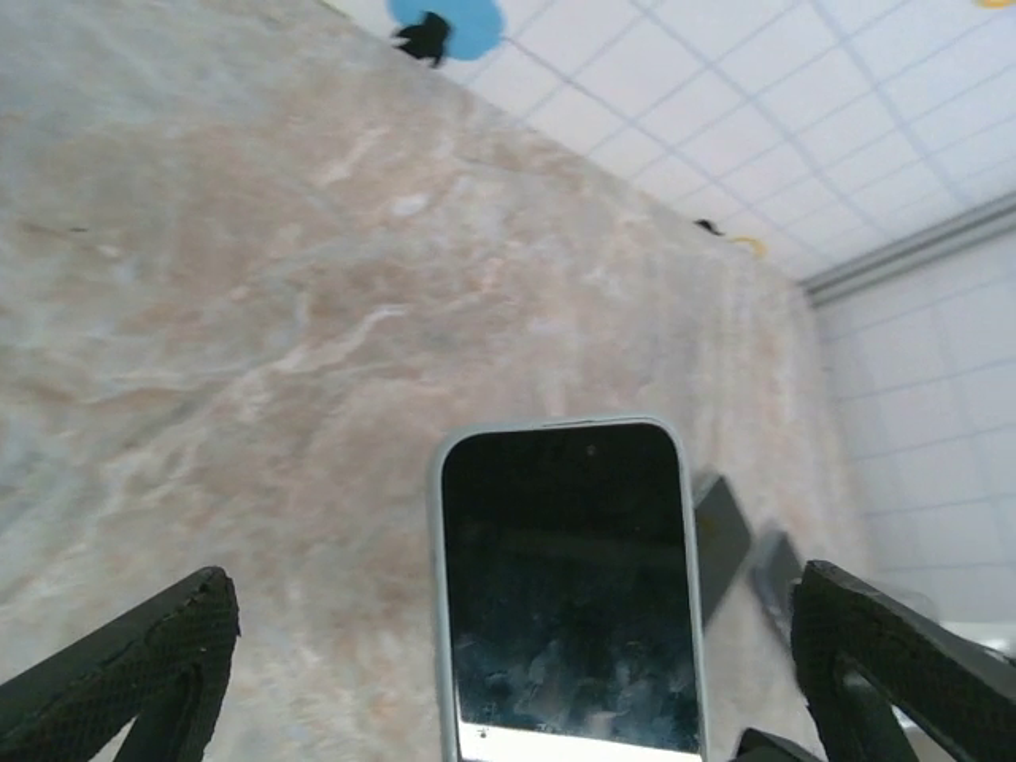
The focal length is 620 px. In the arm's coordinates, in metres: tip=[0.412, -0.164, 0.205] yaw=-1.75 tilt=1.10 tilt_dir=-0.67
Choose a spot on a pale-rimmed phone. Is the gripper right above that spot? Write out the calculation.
Pale-rimmed phone: at (565, 567)
Going straight down, the gripper lands at: (155, 638)
Error right in the image ≈ 0.056 m
Error up in the image ≈ 0.014 m
Image right, in the arm's axes = (cos(yaw), sin(yaw)) = (cos(-1.75), sin(-1.75)) = (-0.178, -0.984)
Image up, in the arm's axes = (-sin(yaw), cos(yaw)) = (0.984, -0.178)
Move = error right × image right + error up × image up = 0.056 × (-0.178, -0.984) + 0.014 × (0.984, -0.178) = (0.004, -0.058) m
New position = tip + move = (0.412, -0.164) + (0.004, -0.058) = (0.416, -0.222) m
Length of the move = √(0.004² + (-0.058)²) = 0.058 m
Lined up (within 0.02 m)? 0.058 ≥ 0.02, so no
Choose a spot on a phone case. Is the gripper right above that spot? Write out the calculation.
Phone case: at (435, 511)
Going straight down, the gripper lands at: (155, 638)
Error right in the image ≈ 0.023 m
Error up in the image ≈ 0.025 m
Image right, in the arm's axes = (cos(yaw), sin(yaw)) = (cos(-1.75), sin(-1.75)) = (-0.178, -0.984)
Image up, in the arm's axes = (-sin(yaw), cos(yaw)) = (0.984, -0.178)
Move = error right × image right + error up × image up = 0.023 × (-0.178, -0.984) + 0.025 × (0.984, -0.178) = (0.021, -0.027) m
New position = tip + move = (0.412, -0.164) + (0.021, -0.027) = (0.433, -0.191) m
Length of the move = √(0.021² + (-0.027)²) = 0.034 m
Lined up (within 0.02 m)? 0.034 ≥ 0.02, so no
